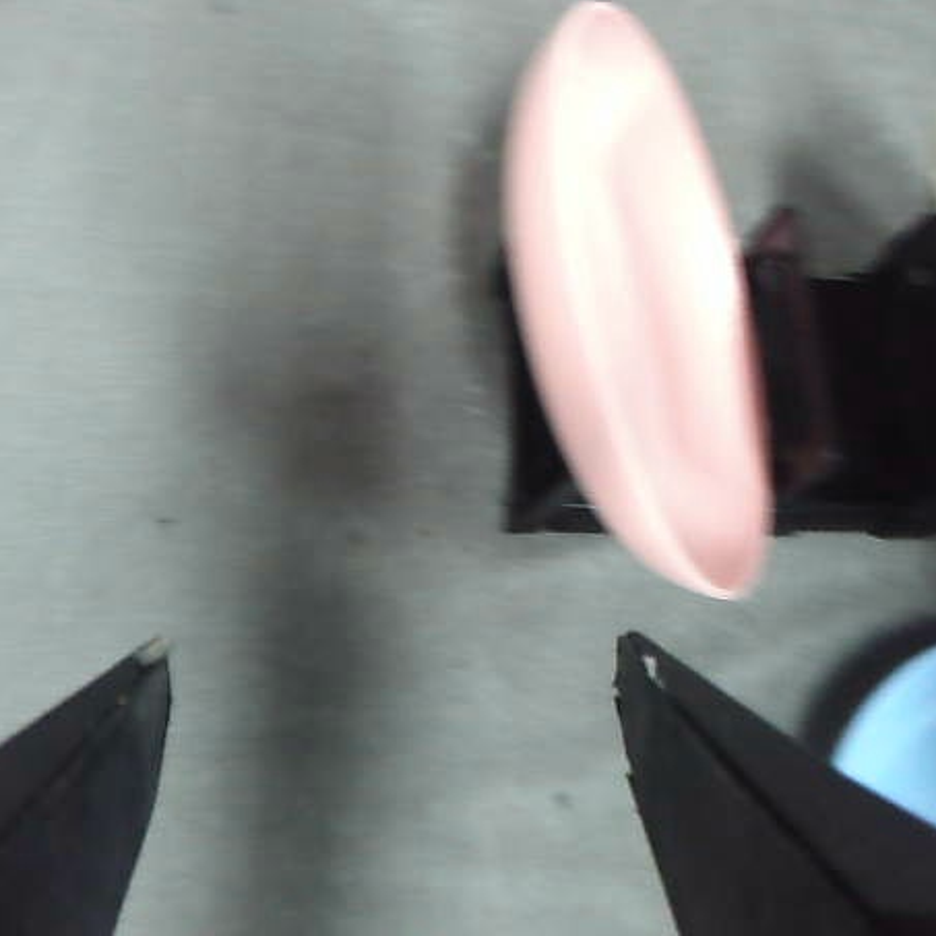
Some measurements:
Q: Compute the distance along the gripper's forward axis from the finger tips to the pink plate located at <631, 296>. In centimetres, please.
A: 26.2
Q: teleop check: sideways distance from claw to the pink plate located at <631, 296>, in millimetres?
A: right 92
